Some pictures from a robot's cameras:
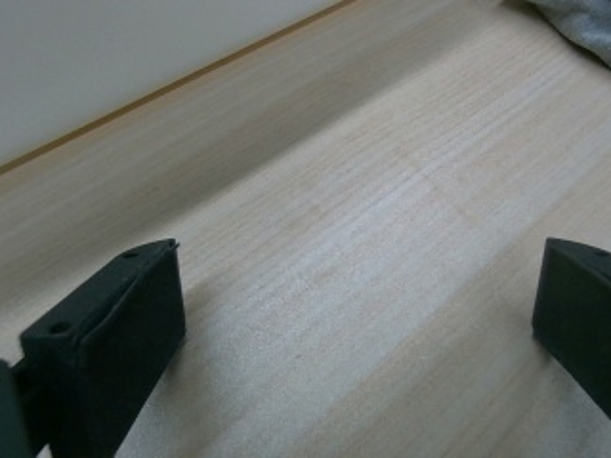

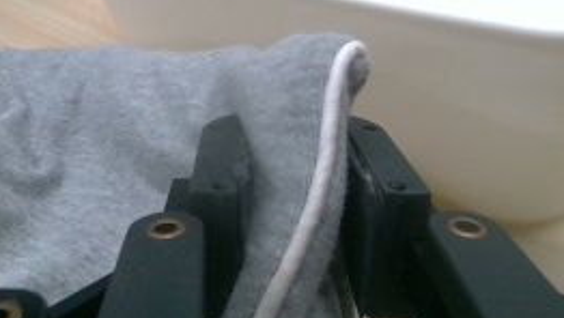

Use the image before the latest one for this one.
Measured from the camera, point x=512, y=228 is 112 millimeters away.
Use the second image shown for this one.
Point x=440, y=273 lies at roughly 67 millimeters from the camera.
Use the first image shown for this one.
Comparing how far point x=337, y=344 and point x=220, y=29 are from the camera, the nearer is point x=337, y=344.
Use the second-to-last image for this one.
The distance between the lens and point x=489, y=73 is 140 millimeters.
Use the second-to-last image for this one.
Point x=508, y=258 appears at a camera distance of 108 millimeters.
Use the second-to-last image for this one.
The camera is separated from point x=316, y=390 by 94 millimeters.
